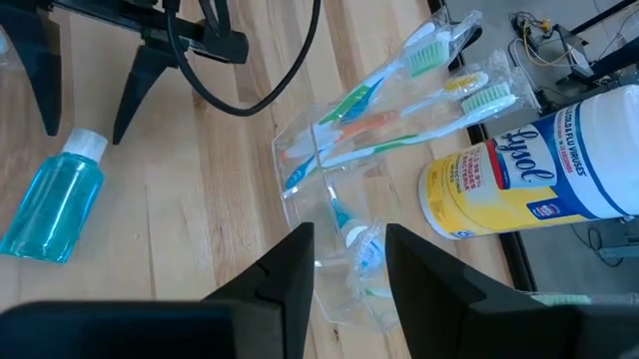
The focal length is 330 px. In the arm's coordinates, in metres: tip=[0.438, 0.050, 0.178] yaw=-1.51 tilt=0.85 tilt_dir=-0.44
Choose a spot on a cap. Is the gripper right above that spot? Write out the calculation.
Cap: pixel (87, 143)
Going straight down, the gripper lands at: (220, 273)
Gap right in the picture: about -0.106 m
Gap up in the picture: about 0.081 m
Picture right, in the arm's axes = (cos(yaw), sin(yaw)) = (cos(-1.51), sin(-1.51)) = (0.061, -0.998)
Picture up, in the arm's axes = (-sin(yaw), cos(yaw)) = (0.998, 0.061)
Move = gap right * picture right + gap up * picture up = -0.106 * (0.061, -0.998) + 0.081 * (0.998, 0.061) = (0.074, 0.111) m
Goal = tip + move = (0.438, 0.050) + (0.074, 0.111) = (0.512, 0.161) m
Distance to move = sqrt(0.074^2 + 0.111^2) = 0.133 m
Lined up (within 0.02 m)? 0.133 >= 0.02, so no
